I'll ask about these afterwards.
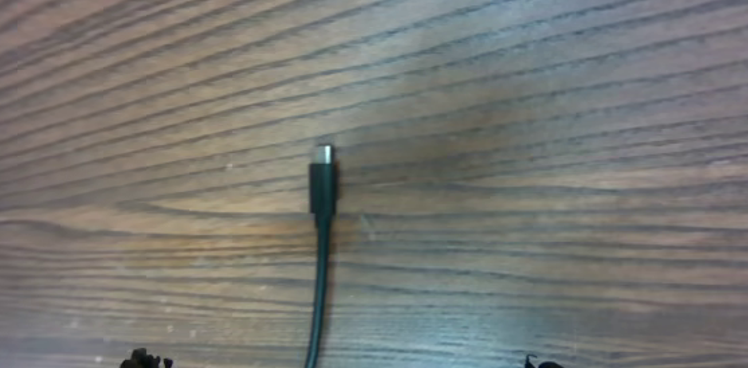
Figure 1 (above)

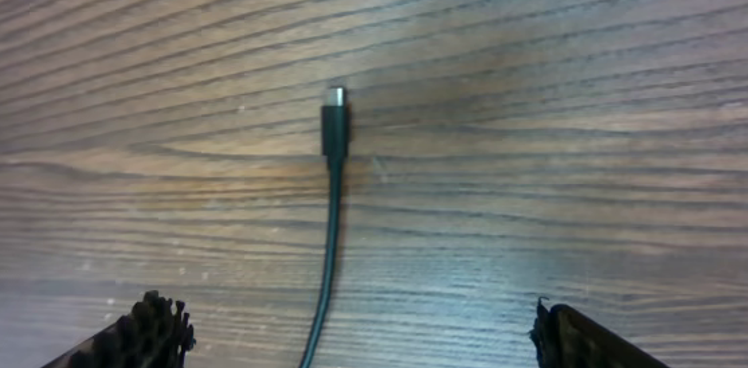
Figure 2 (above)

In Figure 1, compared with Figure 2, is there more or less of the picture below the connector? less
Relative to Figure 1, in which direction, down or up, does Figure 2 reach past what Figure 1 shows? down
